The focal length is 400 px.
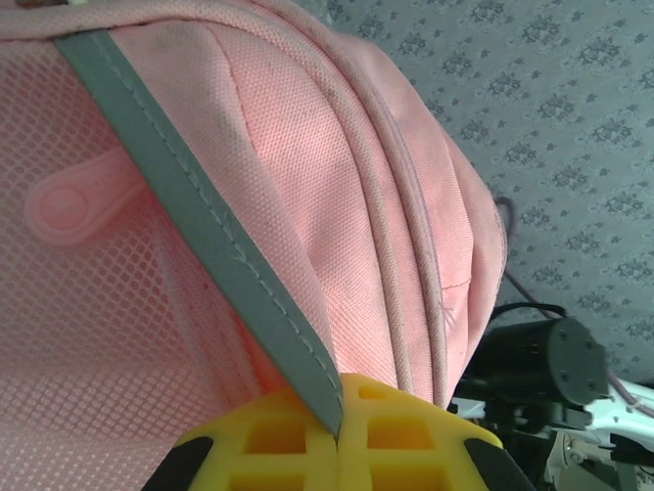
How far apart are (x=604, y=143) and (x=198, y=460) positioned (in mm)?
699

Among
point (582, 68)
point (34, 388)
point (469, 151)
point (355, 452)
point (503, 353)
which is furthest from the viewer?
point (469, 151)

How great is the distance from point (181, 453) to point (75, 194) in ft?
0.197

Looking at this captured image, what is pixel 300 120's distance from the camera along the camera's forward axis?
0.107m

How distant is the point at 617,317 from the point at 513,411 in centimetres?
51.3

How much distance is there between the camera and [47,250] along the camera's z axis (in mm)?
88

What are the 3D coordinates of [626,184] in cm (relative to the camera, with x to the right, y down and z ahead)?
(44.8, -9.0, 58.7)

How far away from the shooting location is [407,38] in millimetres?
665

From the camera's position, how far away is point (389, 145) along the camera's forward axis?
0.393 ft

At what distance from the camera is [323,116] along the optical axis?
112 millimetres

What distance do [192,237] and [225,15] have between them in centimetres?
6.2

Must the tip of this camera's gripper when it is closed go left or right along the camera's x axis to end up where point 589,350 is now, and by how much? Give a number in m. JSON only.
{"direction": "right", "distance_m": 0.189}

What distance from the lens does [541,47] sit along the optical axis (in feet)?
1.890

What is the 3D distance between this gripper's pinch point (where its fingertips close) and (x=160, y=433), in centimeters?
4.2

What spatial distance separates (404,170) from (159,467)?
9.7cm

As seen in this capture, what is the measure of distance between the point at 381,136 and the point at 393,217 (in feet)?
0.080

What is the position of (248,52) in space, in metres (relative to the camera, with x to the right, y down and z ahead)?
(-0.019, -0.049, 0.101)

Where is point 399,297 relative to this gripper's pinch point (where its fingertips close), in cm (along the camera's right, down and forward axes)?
(2.0, -1.9, 2.6)

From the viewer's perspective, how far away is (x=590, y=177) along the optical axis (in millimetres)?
609

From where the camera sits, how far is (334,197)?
0.113m

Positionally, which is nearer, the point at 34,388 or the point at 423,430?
the point at 423,430

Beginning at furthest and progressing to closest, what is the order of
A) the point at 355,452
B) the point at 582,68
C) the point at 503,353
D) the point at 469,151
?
1. the point at 469,151
2. the point at 582,68
3. the point at 503,353
4. the point at 355,452

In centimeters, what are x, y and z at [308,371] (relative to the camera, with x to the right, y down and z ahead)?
(-0.3, 2.1, 6.7)

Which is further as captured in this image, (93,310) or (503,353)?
(503,353)

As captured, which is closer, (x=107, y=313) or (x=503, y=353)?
(x=107, y=313)

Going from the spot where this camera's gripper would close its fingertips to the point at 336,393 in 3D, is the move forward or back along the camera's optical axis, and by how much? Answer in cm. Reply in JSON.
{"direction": "back", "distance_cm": 2.3}

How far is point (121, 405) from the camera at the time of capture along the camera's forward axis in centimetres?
9.2
